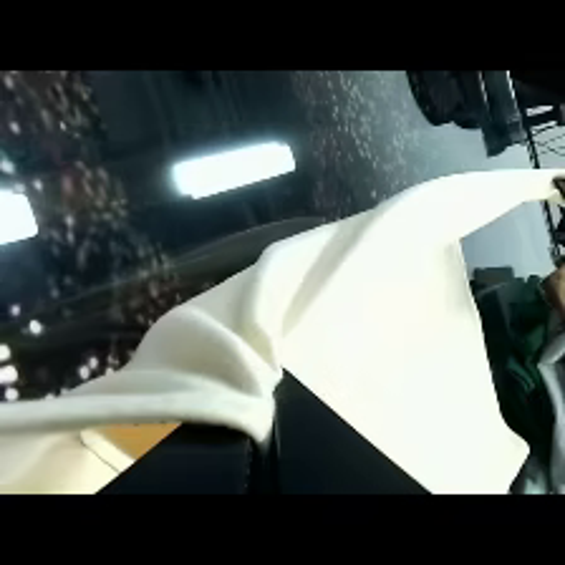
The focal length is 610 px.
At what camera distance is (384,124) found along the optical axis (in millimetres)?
548

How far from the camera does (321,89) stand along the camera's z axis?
0.468m

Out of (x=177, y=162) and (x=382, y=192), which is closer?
(x=177, y=162)

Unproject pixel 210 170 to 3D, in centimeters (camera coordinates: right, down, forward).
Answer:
(-3.1, -7.1, 35.4)

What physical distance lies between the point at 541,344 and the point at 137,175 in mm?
703

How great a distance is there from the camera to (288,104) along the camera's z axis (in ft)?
1.405

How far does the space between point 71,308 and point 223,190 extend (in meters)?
0.129

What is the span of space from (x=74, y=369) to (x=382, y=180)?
1.139 feet

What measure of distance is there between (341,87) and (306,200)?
4.94 inches

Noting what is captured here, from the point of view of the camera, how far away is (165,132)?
32.9 centimetres

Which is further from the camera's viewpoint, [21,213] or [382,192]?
[382,192]

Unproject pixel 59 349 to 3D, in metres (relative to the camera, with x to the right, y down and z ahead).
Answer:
(-0.088, 0.025, 0.261)

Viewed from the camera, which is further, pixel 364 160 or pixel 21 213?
pixel 364 160

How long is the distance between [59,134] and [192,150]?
0.088m

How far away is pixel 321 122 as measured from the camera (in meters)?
0.461

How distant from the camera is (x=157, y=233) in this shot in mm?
315

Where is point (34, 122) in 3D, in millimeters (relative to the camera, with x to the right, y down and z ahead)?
(-101, -75, 266)

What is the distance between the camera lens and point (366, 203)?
50.0cm

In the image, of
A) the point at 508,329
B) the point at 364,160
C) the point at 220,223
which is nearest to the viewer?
the point at 220,223

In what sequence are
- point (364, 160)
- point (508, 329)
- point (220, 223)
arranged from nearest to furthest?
point (220, 223) < point (364, 160) < point (508, 329)

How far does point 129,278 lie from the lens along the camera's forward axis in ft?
0.972

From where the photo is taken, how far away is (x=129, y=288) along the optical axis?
29.5 cm

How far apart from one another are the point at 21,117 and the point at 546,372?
0.773 m
